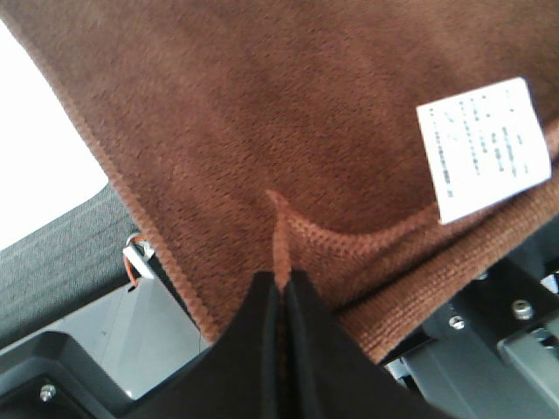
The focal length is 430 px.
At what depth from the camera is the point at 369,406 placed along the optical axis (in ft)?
0.201

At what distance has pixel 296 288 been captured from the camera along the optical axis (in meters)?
0.104

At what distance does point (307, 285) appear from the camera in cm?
10.7

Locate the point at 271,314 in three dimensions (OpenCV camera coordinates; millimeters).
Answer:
(-1, 27, 93)

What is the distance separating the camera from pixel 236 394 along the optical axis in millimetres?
65

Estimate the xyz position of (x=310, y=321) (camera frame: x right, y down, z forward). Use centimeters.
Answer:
(0.7, 2.7, 8.9)

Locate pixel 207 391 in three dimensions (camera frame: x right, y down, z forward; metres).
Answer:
(-0.011, 0.030, 0.066)

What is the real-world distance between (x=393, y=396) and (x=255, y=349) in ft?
0.086

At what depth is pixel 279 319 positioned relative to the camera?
0.100 metres

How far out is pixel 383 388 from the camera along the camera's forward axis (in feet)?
0.218

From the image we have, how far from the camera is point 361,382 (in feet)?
0.224

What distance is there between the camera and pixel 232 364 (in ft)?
0.244

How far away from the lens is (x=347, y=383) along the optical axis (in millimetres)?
68
